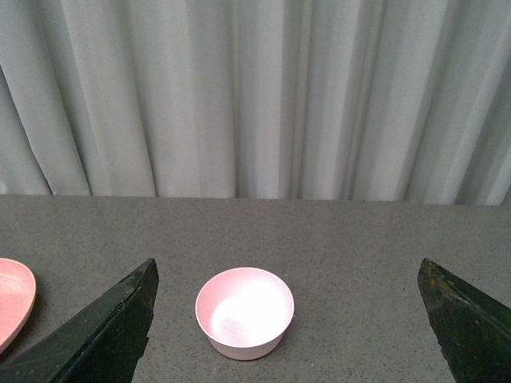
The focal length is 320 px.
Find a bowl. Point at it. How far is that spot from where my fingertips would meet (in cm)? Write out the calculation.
Where the fingertips would meet: pixel (280, 266), depth ≈ 10.0 cm
Bowl: pixel (245, 312), depth ≈ 43.5 cm
Forward = object depth − fingertip depth = 43.5 − 10.0 = 33.5 cm
Right of the fingertips ≈ -2.2 cm
Down from the fingertips ≈ 13.8 cm
Distance = √(forward² + right² + down²) = √(33.5² + (-2.2)² + 13.8²) = 36.3 cm
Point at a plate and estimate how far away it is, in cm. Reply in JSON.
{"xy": [12, 306], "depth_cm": 43.6}
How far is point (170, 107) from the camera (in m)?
0.598
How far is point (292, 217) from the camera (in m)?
0.636
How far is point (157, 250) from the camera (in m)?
0.544
